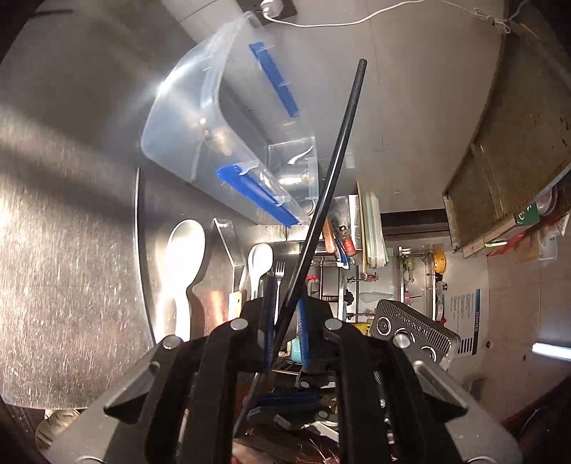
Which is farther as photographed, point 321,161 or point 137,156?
point 321,161

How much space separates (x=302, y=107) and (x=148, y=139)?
384mm

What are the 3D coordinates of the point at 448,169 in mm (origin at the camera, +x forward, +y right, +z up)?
(642, 615, 226)

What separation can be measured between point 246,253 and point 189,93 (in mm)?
338

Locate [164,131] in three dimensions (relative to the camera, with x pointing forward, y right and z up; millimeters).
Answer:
(256, -175, 140)

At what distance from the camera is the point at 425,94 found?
0.371m

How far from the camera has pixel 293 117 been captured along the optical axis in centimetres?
51.5

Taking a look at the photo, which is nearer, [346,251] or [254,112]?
[254,112]

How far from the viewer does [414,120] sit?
46.3 centimetres

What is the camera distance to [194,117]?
1.037 ft

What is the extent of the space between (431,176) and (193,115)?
0.824 m

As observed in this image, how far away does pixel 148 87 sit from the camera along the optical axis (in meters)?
0.214

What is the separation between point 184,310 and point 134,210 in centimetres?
15.0

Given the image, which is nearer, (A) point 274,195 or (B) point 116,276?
(B) point 116,276

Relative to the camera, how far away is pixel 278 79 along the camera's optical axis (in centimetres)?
39.4

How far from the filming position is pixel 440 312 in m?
1.922

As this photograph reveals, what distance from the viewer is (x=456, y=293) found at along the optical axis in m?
1.980
